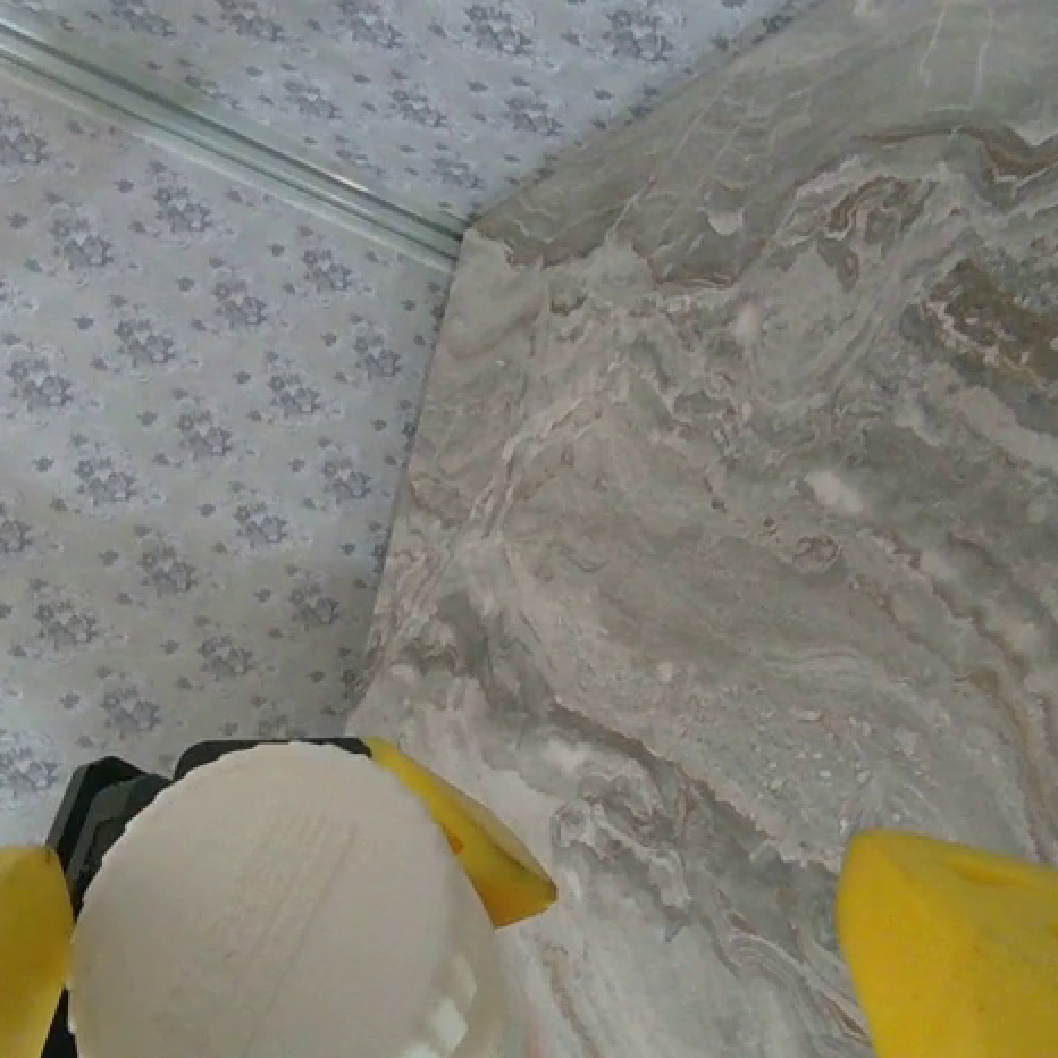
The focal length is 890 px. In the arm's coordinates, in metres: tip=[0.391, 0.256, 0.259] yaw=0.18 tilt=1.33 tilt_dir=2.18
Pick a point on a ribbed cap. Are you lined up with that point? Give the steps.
Ribbed cap: at (273, 909)
Spot straight below the gripper: (453, 881)
Error right in the image ≈ -0.009 m
Error up in the image ≈ -0.003 m
Image right, in the arm's axes = (cos(yaw), sin(yaw)) = (cos(0.18), sin(0.18)) = (0.984, 0.179)
Image up, in the arm's axes = (-sin(yaw), cos(yaw)) = (-0.179, 0.984)
Move = error right × image right + error up × image up = -0.009 × (0.984, 0.179) + (-0.003) × (-0.179, 0.984) = (-0.008, -0.005) m
Target = tip + move = (0.391, 0.256) + (-0.008, -0.005) = (0.383, 0.251) m
Distance to move = √((-0.008)² + (-0.005)²) = 0.009 m
Lined up (within 0.02 m)? 0.009 < 0.02, so yes
